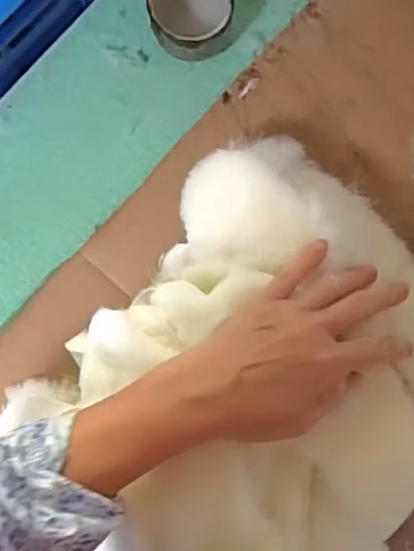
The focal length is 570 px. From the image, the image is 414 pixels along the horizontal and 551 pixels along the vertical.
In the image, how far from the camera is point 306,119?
18.29 inches

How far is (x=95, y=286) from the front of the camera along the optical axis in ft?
1.499

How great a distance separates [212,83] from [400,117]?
15.6 cm

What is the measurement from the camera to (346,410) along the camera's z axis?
13.82 inches

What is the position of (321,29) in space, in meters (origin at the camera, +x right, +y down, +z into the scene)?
(0.094, -0.200, 0.474)

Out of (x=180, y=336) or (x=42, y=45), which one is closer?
(x=180, y=336)

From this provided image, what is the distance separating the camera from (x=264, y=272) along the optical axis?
0.372m

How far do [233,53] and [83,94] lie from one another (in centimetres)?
12.7

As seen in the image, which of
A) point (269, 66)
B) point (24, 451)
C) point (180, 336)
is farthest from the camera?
point (269, 66)

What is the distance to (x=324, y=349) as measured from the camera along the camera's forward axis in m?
0.318

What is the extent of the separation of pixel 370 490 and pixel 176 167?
0.929 ft

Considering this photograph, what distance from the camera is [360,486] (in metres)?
0.359

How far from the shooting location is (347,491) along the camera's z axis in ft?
1.176

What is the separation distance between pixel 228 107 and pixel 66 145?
13.4 cm

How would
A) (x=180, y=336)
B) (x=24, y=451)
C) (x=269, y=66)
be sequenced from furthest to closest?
(x=269, y=66) > (x=180, y=336) > (x=24, y=451)

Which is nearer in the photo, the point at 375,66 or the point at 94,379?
the point at 94,379

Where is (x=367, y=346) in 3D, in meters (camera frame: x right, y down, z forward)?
(0.096, 0.042, 0.330)

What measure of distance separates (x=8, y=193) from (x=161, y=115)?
138 millimetres

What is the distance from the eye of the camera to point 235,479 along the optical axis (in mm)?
339

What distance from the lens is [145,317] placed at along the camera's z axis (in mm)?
370

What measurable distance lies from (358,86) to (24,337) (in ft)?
1.103

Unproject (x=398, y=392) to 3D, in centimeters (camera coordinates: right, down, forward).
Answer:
(12.3, 7.5, 35.4)

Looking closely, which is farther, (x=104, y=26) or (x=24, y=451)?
(x=104, y=26)
